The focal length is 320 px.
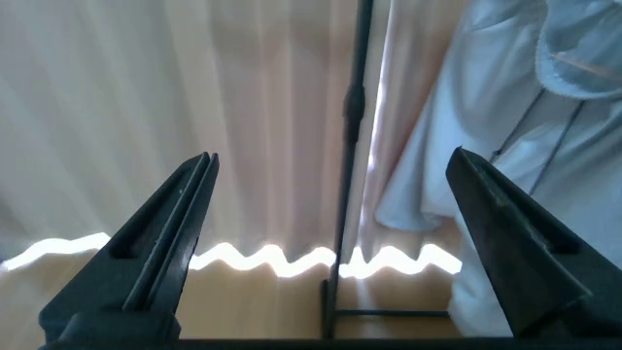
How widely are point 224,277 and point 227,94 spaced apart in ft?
2.23

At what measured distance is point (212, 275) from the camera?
3.719 ft

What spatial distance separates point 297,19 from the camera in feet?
2.12

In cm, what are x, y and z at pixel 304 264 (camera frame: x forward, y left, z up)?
(116.2, 0.6, -33.6)

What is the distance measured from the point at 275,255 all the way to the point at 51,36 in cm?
87.7

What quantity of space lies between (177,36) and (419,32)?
514mm

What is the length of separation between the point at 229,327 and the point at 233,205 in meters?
0.39

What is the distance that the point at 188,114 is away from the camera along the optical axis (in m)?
0.79

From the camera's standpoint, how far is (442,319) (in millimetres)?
1012

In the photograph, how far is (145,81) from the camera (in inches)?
29.02

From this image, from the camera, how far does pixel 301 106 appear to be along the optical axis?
30.33 inches

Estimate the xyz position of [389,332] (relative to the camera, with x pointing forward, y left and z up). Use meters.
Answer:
(0.984, -0.260, -0.498)

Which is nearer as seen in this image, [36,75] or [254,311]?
[36,75]

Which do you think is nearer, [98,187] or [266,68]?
[266,68]

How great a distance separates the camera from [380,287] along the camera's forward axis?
1095mm

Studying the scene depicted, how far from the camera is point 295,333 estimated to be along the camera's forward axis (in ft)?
3.24

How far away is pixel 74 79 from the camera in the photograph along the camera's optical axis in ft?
2.44

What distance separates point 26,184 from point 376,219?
1093 mm

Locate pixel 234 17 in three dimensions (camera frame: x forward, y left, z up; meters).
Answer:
(0.648, 0.147, 0.319)

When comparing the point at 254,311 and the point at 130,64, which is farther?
the point at 254,311

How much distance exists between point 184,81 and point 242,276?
2.323 feet
